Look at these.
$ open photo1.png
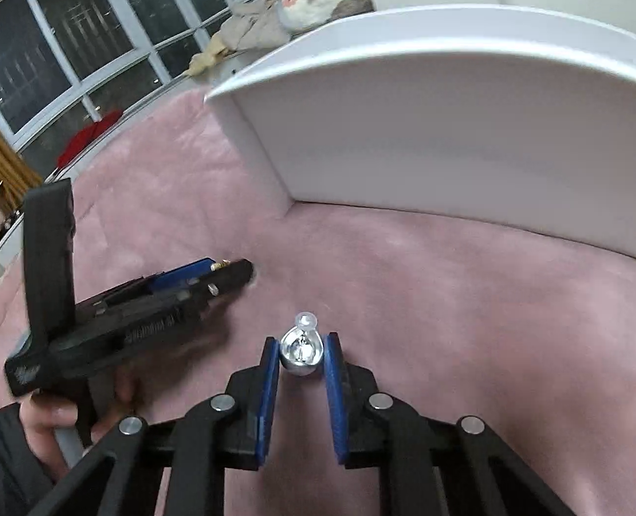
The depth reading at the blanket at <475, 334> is 113 mm.
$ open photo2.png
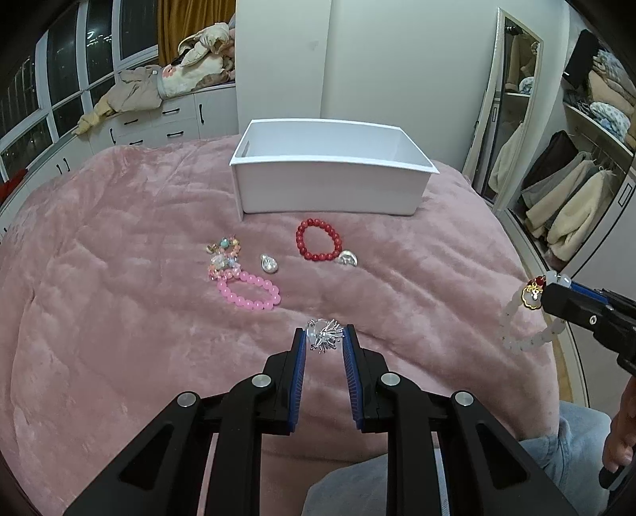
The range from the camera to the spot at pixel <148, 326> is 236 mm.
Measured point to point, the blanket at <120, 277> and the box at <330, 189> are 338 mm apart.
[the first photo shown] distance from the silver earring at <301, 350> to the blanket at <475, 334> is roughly 74 mm
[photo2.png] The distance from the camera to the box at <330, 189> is 330 mm.
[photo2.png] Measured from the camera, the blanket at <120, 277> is 269 mm away.
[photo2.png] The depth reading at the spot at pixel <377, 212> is 371 mm.
